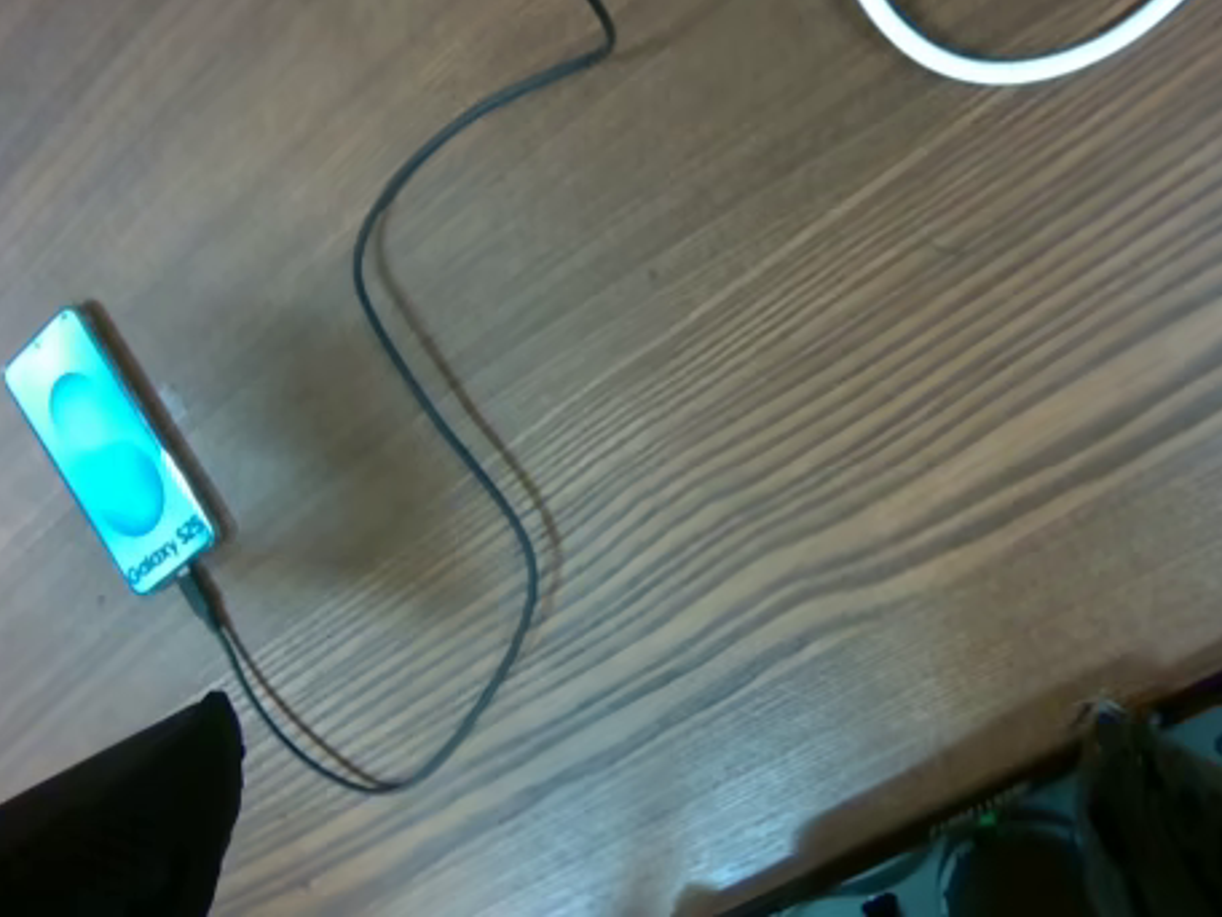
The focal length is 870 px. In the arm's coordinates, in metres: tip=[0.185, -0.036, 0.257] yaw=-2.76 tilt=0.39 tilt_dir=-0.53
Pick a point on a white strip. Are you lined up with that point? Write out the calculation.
White strip: pixel (976, 71)
Where the gripper would land: (828, 437)
Gap right in the image ≈ 0.051 m
Gap up in the image ≈ 0.138 m
Image right, in the arm's axes = (cos(yaw), sin(yaw)) = (cos(-2.76), sin(-2.76)) = (-0.928, -0.372)
Image up, in the arm's axes = (-sin(yaw), cos(yaw)) = (0.372, -0.928)
Move = gap right · image right + gap up · image up = 0.051 · (-0.928, -0.372) + 0.138 · (0.372, -0.928) = (0.004, -0.147) m
Goal = tip + move = (0.185, -0.036) + (0.004, -0.147) = (0.189, -0.183) m
Length of the move = √(0.004² + (-0.147)²) = 0.147 m
Lined up (within 0.02 m)? 0.147 ≥ 0.02, so no
